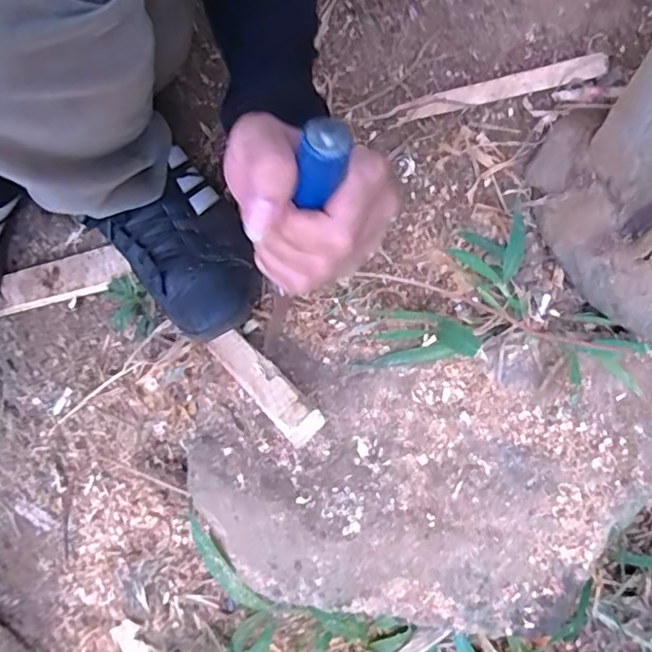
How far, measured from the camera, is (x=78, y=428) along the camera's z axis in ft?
2.027

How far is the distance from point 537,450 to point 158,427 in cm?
36.6

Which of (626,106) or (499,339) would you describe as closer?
(626,106)

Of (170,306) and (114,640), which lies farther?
(114,640)

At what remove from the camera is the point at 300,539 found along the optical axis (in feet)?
1.475

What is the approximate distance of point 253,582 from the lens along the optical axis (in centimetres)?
50.7

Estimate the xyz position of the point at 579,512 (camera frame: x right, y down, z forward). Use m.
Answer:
(0.193, 0.142, 0.424)

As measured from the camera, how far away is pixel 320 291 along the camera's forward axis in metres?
0.512

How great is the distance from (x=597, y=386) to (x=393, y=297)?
0.184 meters

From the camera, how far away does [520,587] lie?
0.432m

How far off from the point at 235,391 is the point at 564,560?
0.962 feet

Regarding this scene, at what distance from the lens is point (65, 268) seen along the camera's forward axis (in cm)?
59.5

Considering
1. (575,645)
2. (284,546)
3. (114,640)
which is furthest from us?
(114,640)

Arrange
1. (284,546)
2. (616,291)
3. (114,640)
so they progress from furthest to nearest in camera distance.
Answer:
(114,640) > (284,546) > (616,291)

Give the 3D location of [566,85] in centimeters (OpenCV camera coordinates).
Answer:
(20.1, -20.0, 45.4)

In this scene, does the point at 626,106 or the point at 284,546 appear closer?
the point at 626,106

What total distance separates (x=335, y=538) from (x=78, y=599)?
0.381 metres

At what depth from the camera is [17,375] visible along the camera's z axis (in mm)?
628

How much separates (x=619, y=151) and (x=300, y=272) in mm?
261

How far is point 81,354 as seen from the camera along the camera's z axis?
60.1cm

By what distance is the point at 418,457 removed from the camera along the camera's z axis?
0.449 metres

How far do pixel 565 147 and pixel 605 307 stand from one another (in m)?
0.130

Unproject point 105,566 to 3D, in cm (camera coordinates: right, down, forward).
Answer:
(-23.7, 25.8, 63.2)
